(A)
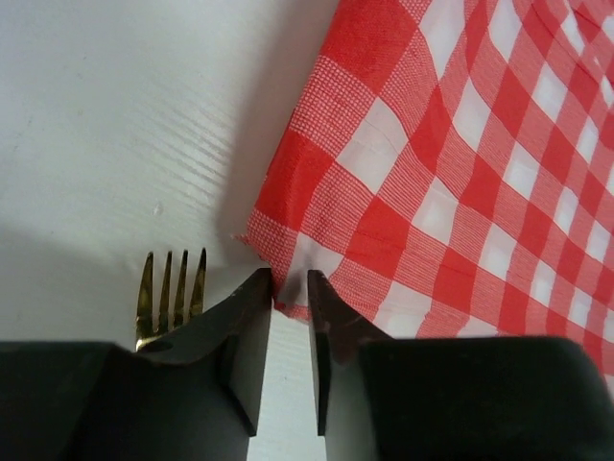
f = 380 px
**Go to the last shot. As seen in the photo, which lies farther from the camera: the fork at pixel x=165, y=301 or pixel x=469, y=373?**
The fork at pixel x=165, y=301.

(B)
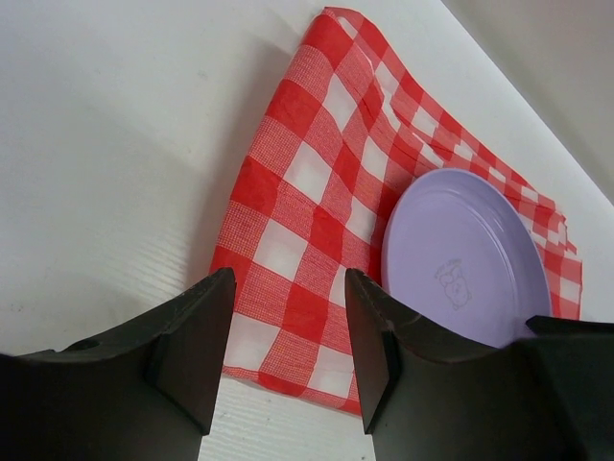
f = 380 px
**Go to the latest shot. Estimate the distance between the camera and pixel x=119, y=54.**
Approximately 214 millimetres.

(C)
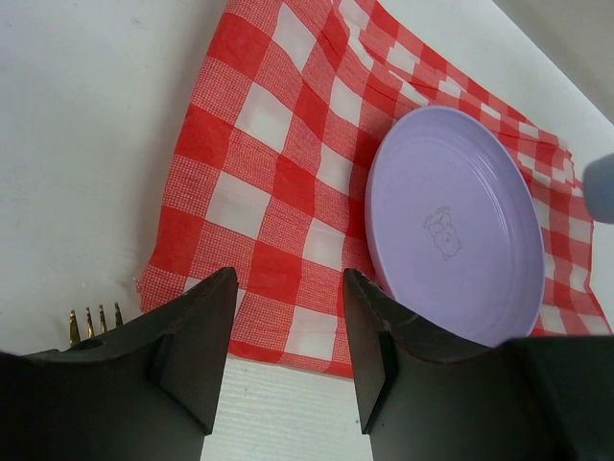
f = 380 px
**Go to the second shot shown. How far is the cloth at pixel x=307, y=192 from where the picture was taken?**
Approximately 235 millimetres.

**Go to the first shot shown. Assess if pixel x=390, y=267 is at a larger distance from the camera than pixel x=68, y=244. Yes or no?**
Yes.

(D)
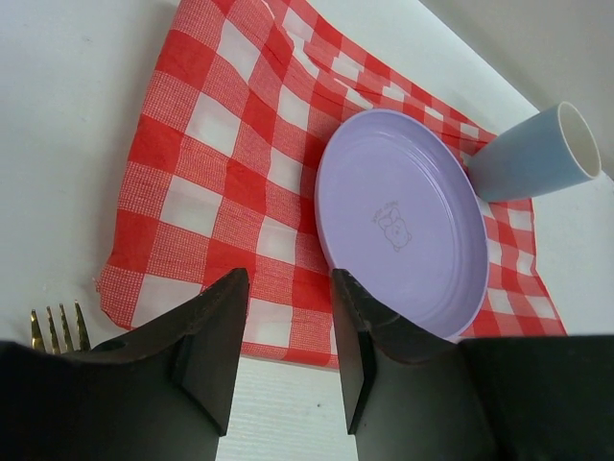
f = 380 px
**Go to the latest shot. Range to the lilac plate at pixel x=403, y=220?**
Approximately 334 millimetres.

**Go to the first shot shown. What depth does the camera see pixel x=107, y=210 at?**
Approximately 126 millimetres.

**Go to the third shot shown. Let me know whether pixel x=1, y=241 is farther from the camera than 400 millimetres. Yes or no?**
No.

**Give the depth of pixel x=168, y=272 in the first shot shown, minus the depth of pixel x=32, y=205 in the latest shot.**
-55 millimetres.

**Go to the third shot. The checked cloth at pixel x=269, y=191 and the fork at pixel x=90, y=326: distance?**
Approximately 110 millimetres.

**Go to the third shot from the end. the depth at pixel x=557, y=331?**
Approximately 324 millimetres.

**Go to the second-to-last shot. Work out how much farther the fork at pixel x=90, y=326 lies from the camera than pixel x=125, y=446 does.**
Approximately 108 millimetres.

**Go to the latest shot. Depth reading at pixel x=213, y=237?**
Approximately 217 millimetres.

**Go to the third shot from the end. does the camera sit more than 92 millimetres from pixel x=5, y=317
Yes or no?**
Yes.

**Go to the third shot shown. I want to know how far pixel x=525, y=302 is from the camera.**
Approximately 314 millimetres.

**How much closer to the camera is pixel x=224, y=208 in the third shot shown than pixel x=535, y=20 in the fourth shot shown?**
299 millimetres.

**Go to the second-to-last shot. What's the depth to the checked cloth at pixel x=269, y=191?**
Approximately 209 millimetres.

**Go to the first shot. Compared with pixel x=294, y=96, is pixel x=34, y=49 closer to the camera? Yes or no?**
Yes.

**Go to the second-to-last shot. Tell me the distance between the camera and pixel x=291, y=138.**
Approximately 223 millimetres.

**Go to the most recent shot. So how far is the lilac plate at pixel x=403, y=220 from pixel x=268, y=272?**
Approximately 150 millimetres.

